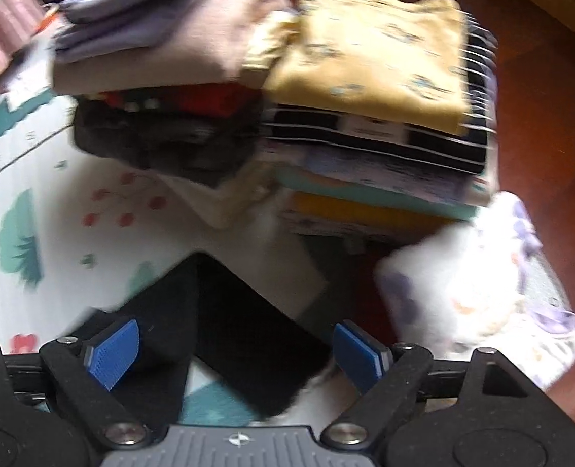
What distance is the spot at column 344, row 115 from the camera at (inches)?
From where the picture was taken, the spot at column 344, row 115 is about 10.0 in away.
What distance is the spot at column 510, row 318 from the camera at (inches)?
From where the picture was taken, the spot at column 510, row 318 is about 10.4 in away.
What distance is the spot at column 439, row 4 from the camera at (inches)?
From where the picture was taken, the spot at column 439, row 4 is about 10.8 in away.
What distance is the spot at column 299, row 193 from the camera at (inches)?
From where the picture was taken, the spot at column 299, row 193 is about 14.6 in away.
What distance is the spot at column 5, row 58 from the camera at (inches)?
From where the picture was taken, the spot at column 5, row 58 is about 26.3 in away.
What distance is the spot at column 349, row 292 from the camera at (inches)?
From where the picture was taken, the spot at column 349, row 292 is about 16.9 in away.
